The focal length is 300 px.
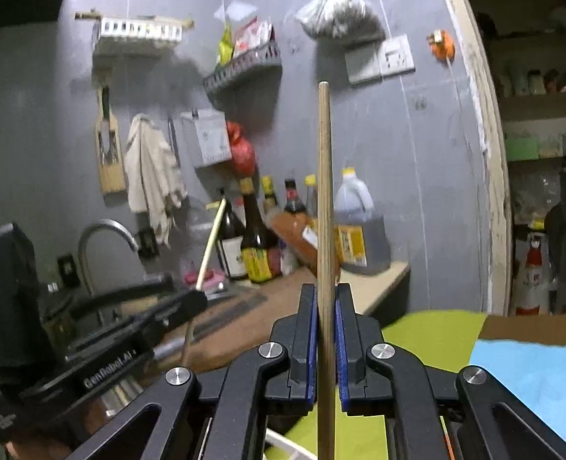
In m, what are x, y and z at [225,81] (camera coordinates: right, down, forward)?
(-0.184, -0.437, 0.806)

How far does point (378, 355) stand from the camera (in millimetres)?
77

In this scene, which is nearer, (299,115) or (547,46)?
(299,115)

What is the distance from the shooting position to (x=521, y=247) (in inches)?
50.93

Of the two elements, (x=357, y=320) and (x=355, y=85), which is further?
(x=355, y=85)

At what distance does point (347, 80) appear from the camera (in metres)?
0.667

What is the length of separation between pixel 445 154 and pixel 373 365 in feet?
2.049

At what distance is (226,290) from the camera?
77.2 centimetres

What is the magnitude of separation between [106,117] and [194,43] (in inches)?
16.02

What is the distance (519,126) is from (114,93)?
6.537 feet

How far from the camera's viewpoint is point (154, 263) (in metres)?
0.765

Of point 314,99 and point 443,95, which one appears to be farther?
point 314,99

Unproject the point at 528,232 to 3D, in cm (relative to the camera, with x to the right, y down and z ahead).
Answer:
(139.1, 3.4, 128.1)

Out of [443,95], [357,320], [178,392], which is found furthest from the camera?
[443,95]

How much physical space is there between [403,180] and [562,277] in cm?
120.1

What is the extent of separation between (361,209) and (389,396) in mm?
627

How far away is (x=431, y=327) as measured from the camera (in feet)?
1.304

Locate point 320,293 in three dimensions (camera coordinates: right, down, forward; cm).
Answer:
(1.4, 2.4, 11.1)

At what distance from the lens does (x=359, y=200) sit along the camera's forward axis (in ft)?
2.188

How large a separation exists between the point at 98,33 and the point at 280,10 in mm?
539

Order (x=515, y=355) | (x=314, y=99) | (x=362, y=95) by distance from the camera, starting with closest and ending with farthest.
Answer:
(x=515, y=355), (x=362, y=95), (x=314, y=99)

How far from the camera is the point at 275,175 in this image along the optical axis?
909 millimetres

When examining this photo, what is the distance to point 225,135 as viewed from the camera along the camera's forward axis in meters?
0.855
